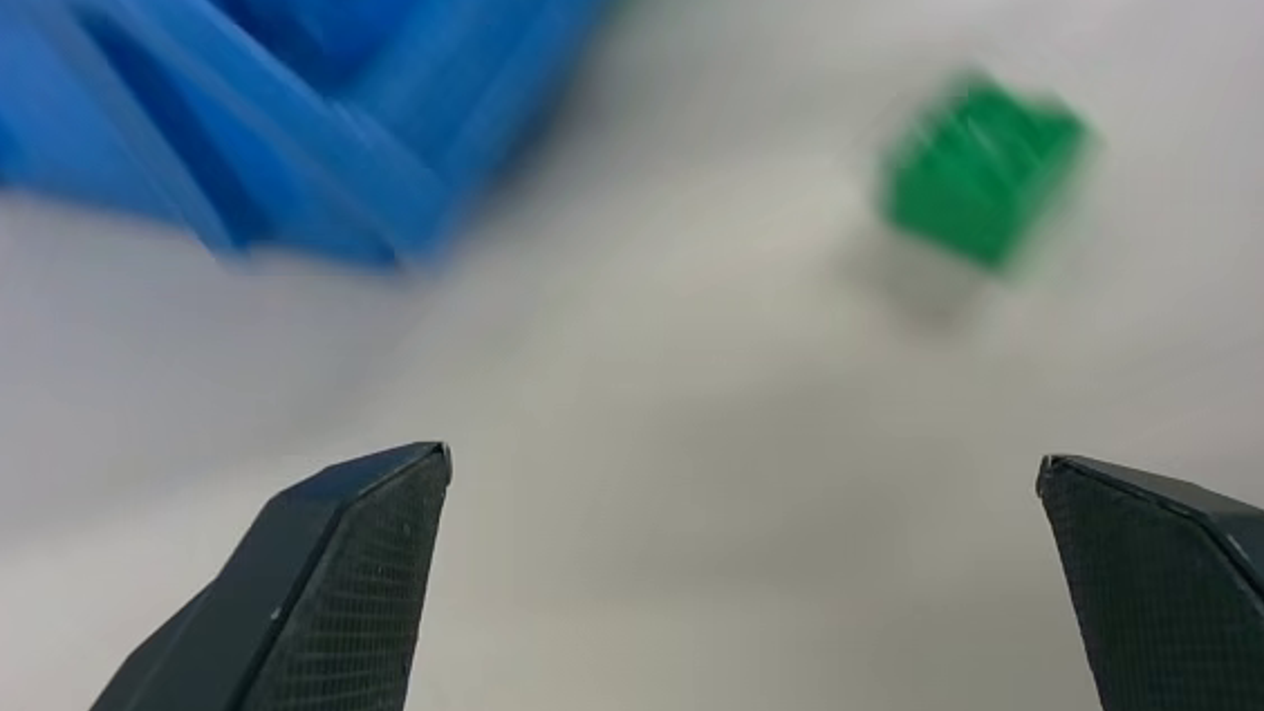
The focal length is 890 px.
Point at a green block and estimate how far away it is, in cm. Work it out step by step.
Location: (984, 169)
Opposite edges: (923, 241), (1030, 94)
Apparent size = √((1030 − 923)² + (241 − 94)²) = 182 px
Real size ≈ 3.9 cm
Distance from the camera = focal length × real size ÷ apparent size = 890 × 3.9 ÷ 182 = 19.1 cm
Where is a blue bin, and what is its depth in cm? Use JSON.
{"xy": [256, 84], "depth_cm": 17.0}
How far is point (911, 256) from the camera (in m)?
0.20
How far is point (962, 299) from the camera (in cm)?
19.0
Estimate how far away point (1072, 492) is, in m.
0.10
